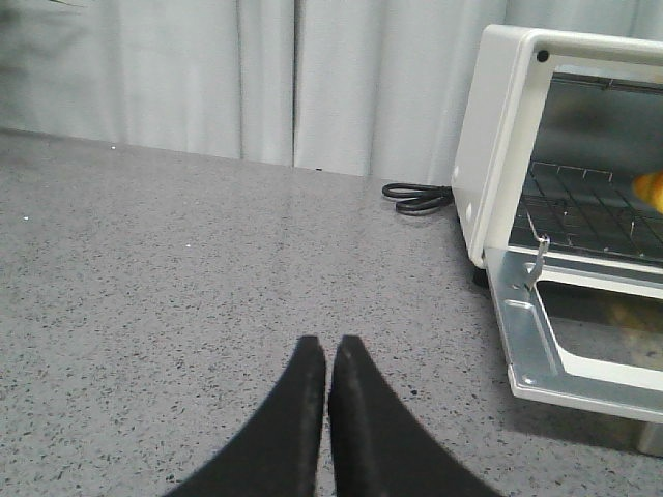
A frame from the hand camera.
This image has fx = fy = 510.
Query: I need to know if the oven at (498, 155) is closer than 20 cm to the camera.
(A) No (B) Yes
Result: A
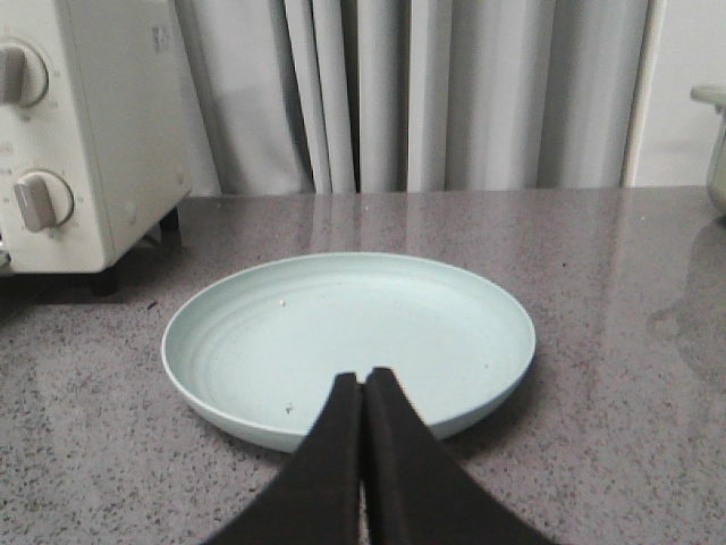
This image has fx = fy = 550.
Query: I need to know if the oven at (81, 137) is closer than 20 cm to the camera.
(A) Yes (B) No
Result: B
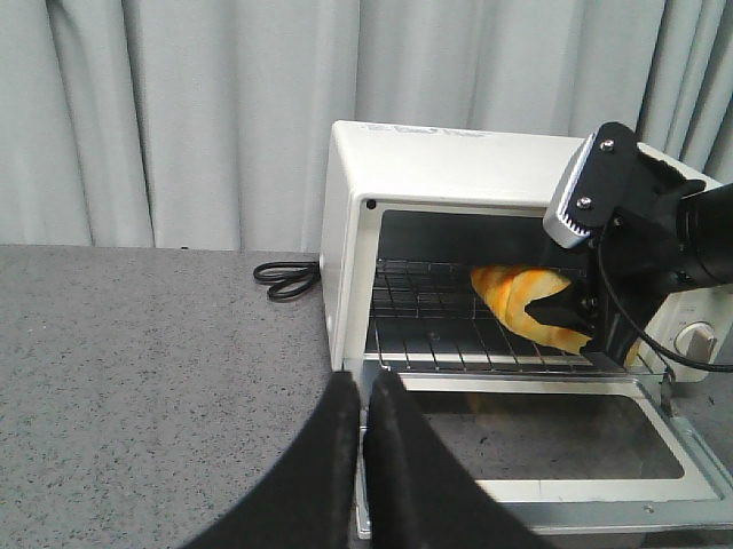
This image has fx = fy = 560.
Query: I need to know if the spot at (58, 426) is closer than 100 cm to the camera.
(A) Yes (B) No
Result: A
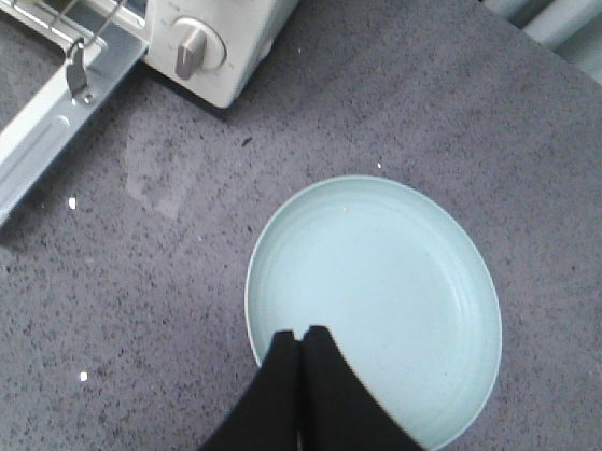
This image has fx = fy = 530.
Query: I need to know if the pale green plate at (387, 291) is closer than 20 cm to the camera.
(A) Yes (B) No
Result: B
